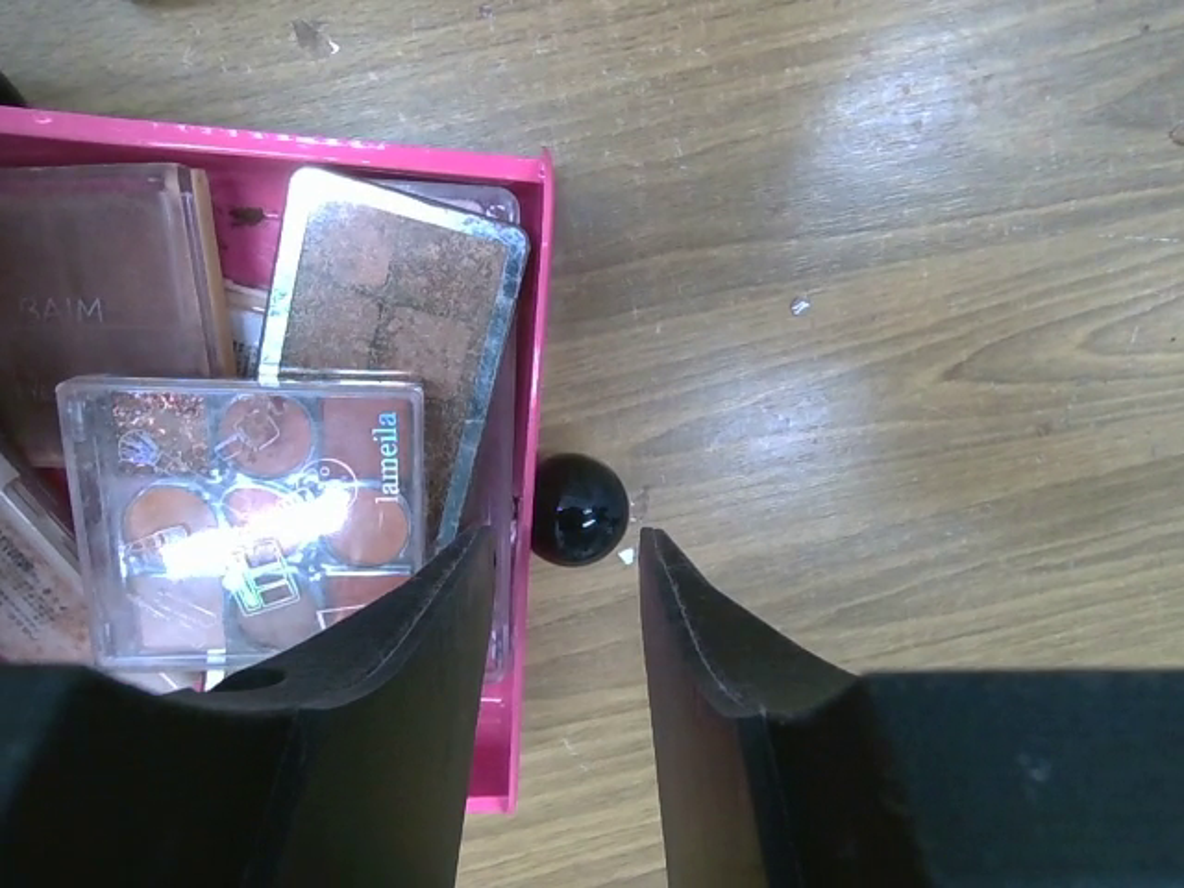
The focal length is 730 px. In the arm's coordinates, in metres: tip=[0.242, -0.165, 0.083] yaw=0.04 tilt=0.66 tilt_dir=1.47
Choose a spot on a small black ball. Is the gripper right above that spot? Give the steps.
Small black ball: at (581, 500)
Where the gripper would land: (556, 496)
Offset right in the image ≈ 0.007 m
Offset up in the image ≈ -0.001 m
Image right, in the arm's axes = (cos(yaw), sin(yaw)) = (cos(0.04), sin(0.04)) = (0.999, 0.040)
Image up, in the arm's axes = (-sin(yaw), cos(yaw)) = (-0.040, 0.999)
Move = offset right * image right + offset up * image up = 0.007 * (0.999, 0.040) + (-0.001) * (-0.040, 0.999) = (0.007, -0.001) m
Target = tip + move = (0.242, -0.165) + (0.007, -0.001) = (0.249, -0.166) m
Length of the move = sqrt(0.007^2 + (-0.001)^2) = 0.007 m
Lined up (within 0.02 m)? 0.007 < 0.02, so yes
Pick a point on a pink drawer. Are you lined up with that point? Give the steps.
Pink drawer: at (248, 165)
Where the gripper would land: (556, 496)
Offset right in the image ≈ -0.068 m
Offset up in the image ≈ 0.079 m
Image right, in the arm's axes = (cos(yaw), sin(yaw)) = (cos(0.04), sin(0.04)) = (0.999, 0.040)
Image up, in the arm's axes = (-sin(yaw), cos(yaw)) = (-0.040, 0.999)
Move = offset right * image right + offset up * image up = -0.068 * (0.999, 0.040) + 0.079 * (-0.040, 0.999) = (-0.071, 0.076) m
Target = tip + move = (0.242, -0.165) + (-0.071, 0.076) = (0.171, -0.089) m
Length of the move = sqrt((-0.071)^2 + 0.076^2) = 0.104 m
Lined up (within 0.02 m)? 0.104 >= 0.02, so no
